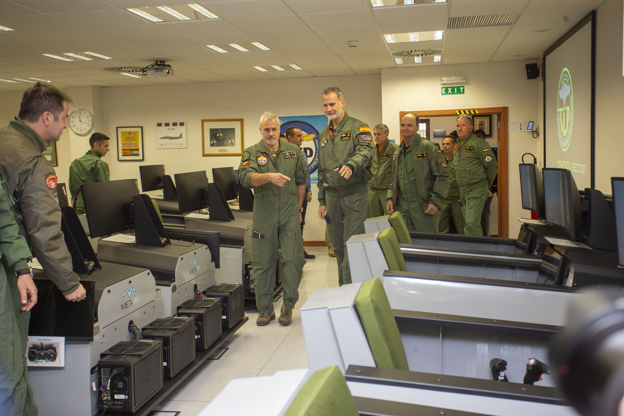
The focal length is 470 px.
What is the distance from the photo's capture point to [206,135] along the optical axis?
825cm

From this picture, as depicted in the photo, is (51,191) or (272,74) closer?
(51,191)

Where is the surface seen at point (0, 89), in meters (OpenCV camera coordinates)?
(-5.79, -2.21, 8.69)

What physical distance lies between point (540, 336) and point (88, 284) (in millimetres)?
1865

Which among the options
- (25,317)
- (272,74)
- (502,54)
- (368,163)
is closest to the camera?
(25,317)

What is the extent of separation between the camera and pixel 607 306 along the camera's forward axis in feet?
1.16

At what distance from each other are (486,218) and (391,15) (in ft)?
10.6

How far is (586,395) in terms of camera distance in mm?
354

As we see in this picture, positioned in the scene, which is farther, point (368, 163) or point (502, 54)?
point (502, 54)

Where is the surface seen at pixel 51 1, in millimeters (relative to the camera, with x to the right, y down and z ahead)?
(-2115, -1676, 3803)

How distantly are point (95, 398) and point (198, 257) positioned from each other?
4.11ft

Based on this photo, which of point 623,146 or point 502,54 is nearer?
point 623,146

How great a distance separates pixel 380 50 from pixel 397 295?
4531mm

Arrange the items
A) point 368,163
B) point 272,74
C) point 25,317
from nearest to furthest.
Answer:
point 25,317
point 368,163
point 272,74

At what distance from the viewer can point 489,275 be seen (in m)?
2.66

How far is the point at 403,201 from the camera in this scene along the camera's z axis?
15.0 ft

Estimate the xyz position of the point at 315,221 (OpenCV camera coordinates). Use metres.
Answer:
(0.06, 0.22, 7.91)

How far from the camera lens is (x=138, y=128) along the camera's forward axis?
27.9ft

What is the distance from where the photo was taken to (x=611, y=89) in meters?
4.00

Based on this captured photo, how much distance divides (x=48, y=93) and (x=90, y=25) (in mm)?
2801

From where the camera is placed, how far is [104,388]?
2145 mm

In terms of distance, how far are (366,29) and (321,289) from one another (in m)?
4.20

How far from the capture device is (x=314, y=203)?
7.93 metres
